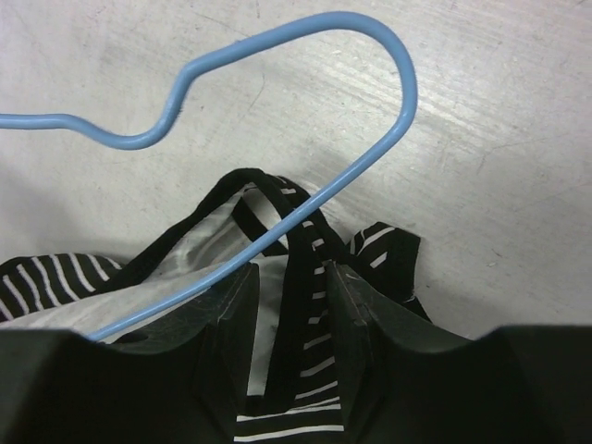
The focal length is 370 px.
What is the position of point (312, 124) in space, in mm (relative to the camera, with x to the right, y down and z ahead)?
(9, -48, 183)

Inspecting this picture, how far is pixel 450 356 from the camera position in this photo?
1.60 inches

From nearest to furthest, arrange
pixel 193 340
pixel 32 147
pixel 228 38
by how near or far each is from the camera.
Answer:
pixel 193 340 → pixel 228 38 → pixel 32 147

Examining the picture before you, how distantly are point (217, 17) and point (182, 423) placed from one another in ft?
0.664

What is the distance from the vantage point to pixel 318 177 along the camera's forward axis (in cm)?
18.4

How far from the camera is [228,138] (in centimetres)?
20.5

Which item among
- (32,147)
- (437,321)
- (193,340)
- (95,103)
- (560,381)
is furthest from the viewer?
(32,147)

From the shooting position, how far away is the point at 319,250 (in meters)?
0.159

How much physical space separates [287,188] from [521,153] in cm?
10.2

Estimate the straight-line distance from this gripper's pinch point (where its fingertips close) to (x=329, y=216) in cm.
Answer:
4.5

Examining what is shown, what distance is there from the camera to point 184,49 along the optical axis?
0.693 ft

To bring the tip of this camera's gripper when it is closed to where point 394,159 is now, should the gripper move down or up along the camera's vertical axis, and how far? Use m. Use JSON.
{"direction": "up", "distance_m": 0.047}

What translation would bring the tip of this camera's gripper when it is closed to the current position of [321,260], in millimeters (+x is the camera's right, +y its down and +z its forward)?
(15, -2, 7)

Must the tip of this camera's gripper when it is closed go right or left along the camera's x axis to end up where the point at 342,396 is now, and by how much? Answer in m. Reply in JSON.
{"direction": "right", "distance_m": 0.018}

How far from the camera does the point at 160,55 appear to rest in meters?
0.219

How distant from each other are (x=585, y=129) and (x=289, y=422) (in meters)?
0.176

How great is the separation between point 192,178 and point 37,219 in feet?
0.550

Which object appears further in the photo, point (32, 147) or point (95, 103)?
point (32, 147)

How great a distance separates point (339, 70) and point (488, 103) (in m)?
0.068

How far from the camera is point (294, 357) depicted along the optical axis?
0.148 m

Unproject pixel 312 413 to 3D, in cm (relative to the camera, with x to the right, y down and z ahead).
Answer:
(0.9, 9.3, 17.4)

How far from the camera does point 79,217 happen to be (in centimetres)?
27.0

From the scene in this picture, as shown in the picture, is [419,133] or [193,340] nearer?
[193,340]

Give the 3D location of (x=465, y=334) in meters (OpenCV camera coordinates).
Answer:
(0.077, 0.051, 0.162)

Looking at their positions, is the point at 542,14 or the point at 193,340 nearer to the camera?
the point at 193,340

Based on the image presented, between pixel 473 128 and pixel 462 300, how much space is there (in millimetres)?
75

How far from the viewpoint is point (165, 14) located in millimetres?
214
